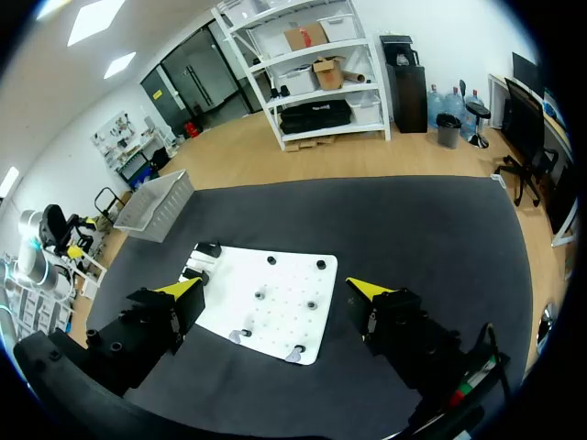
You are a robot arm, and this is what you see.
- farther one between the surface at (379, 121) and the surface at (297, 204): The surface at (379, 121).
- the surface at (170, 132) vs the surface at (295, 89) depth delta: 2.57 m.
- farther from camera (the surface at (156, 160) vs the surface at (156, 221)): The surface at (156, 160).
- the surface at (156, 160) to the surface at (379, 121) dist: 4.12 m.
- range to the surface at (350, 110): 1.62 m.
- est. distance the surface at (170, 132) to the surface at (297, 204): 5.09 m.
